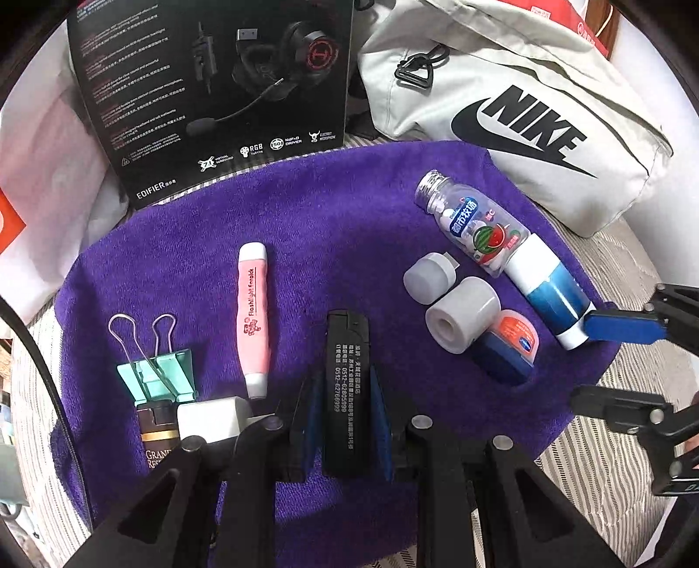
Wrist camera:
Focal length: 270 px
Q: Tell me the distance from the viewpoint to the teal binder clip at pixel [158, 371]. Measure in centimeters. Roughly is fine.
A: Around 10 centimeters.
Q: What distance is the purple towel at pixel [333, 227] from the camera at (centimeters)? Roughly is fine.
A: Around 17 centimeters.
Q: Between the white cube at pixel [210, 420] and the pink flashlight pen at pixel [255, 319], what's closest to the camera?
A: The white cube.
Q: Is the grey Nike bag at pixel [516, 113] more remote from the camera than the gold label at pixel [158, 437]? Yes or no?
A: Yes.
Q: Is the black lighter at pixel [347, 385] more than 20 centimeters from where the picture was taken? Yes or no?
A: No.
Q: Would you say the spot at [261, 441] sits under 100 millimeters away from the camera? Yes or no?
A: Yes.
